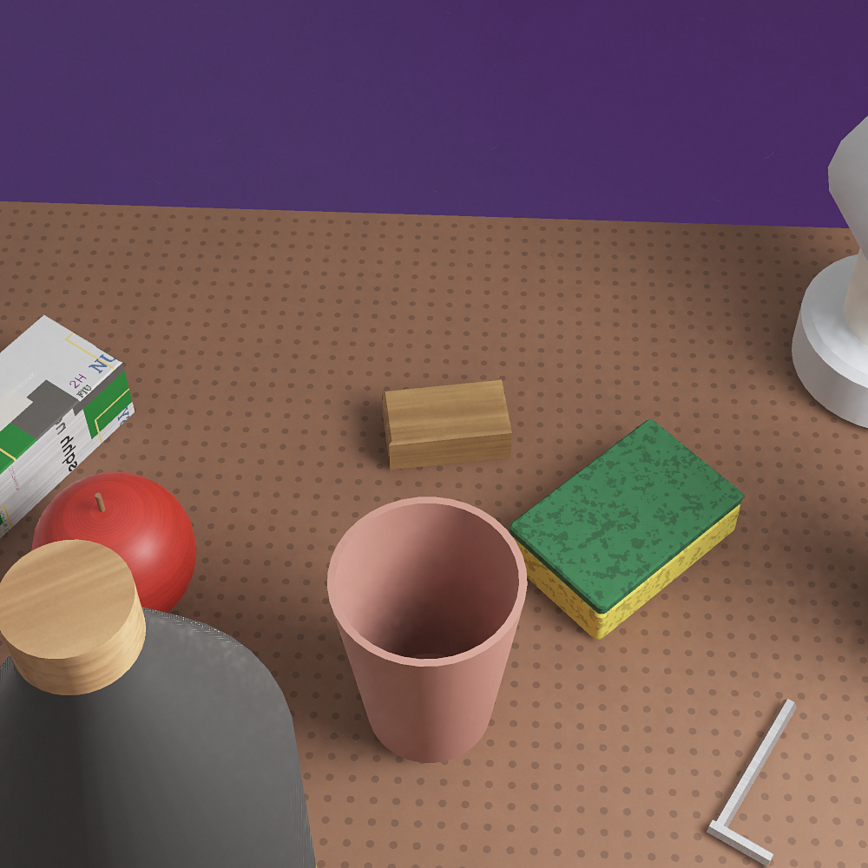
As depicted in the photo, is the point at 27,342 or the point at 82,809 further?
the point at 27,342

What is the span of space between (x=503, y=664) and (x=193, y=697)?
0.258m

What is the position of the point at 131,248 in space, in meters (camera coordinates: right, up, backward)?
(-0.156, 0.096, -0.843)

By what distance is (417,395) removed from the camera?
2.479ft

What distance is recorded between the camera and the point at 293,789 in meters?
0.412

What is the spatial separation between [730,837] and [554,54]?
1.827 meters

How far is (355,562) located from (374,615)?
1.60 inches

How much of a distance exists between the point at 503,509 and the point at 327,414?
9.9 centimetres

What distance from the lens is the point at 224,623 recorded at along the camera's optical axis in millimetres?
707

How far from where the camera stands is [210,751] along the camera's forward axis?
0.384 metres

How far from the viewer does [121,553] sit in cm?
66.0

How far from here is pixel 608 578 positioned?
0.687 meters

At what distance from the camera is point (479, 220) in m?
0.854

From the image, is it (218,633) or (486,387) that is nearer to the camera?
(218,633)

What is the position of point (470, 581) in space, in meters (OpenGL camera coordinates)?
(0.014, -0.058, -0.650)

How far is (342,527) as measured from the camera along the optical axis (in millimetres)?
737

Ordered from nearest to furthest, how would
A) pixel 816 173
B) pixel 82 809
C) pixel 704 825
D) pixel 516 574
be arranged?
pixel 82 809 < pixel 516 574 < pixel 704 825 < pixel 816 173

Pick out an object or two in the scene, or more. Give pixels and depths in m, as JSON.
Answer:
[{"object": "hex key", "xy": [746, 785], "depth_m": 0.654}, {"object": "cup", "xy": [427, 609], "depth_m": 0.671}]
